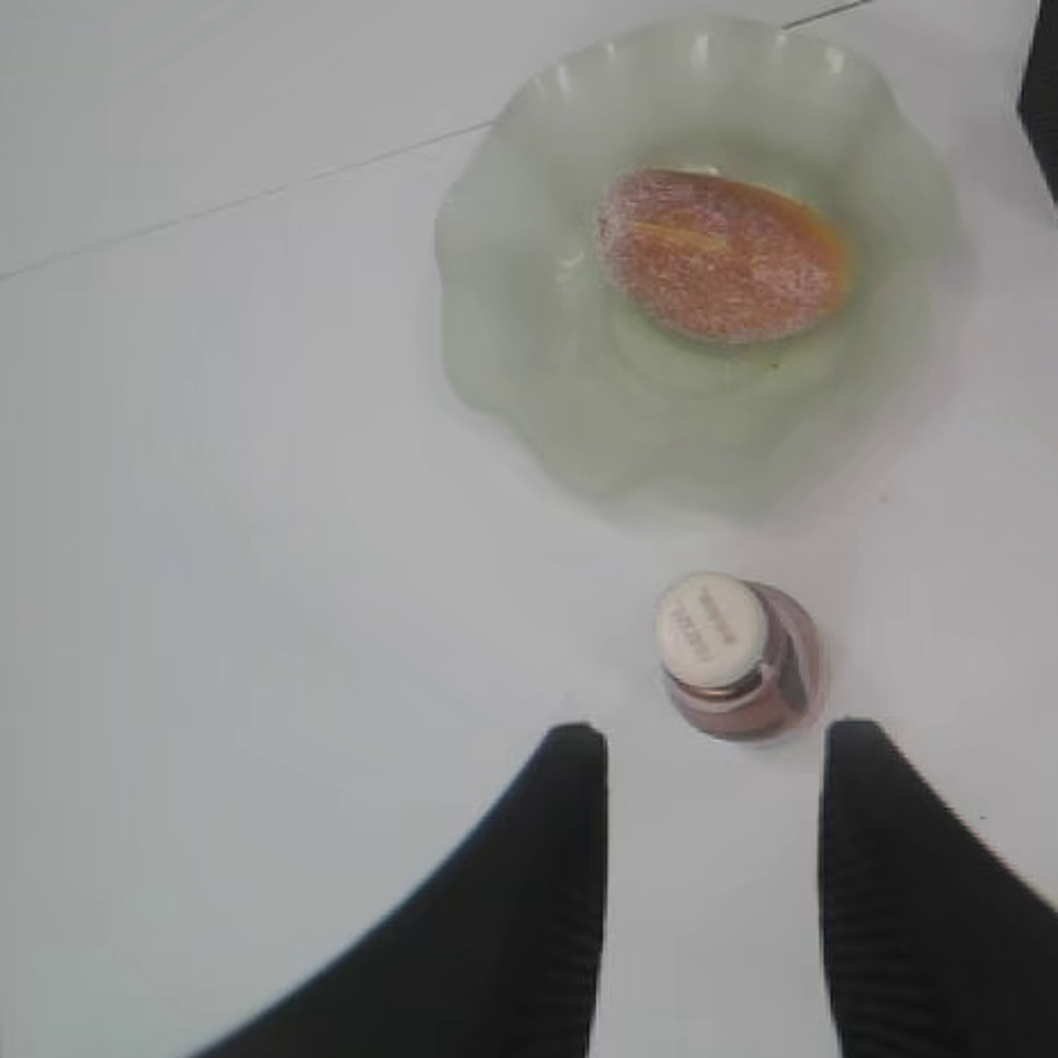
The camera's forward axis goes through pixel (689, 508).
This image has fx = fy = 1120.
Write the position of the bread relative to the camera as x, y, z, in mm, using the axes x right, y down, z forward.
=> 13, -100, 452
